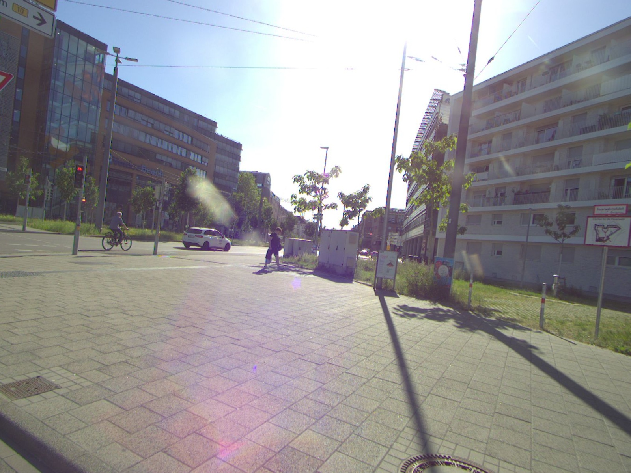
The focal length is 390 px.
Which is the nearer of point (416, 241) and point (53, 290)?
point (53, 290)

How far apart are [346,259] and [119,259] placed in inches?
350

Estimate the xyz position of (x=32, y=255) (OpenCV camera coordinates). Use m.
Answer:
(-9.46, 0.60, 12.59)

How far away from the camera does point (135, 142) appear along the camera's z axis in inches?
2958

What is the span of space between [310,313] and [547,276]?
36.4 metres

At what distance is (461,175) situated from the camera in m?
12.2

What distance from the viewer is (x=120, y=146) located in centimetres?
7211

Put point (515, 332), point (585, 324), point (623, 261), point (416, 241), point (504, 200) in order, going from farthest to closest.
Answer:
point (416, 241) > point (504, 200) > point (623, 261) > point (585, 324) > point (515, 332)

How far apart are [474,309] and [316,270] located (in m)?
8.60

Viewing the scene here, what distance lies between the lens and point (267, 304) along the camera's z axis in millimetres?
7865

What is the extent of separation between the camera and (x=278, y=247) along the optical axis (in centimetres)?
1610

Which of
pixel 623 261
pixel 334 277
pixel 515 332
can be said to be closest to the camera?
pixel 515 332

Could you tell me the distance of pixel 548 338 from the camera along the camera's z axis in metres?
7.51

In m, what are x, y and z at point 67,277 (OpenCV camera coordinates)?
(-5.61, 0.89, 8.52)

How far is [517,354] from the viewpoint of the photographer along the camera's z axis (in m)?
6.04

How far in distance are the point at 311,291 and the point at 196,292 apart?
3.45 metres

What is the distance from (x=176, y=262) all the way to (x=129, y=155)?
6827cm

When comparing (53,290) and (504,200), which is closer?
(53,290)

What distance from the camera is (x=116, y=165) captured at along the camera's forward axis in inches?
2815

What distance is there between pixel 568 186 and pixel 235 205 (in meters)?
33.7

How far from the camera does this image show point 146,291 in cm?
777

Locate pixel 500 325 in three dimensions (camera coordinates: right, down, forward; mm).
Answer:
(3918, 1818, 8395)
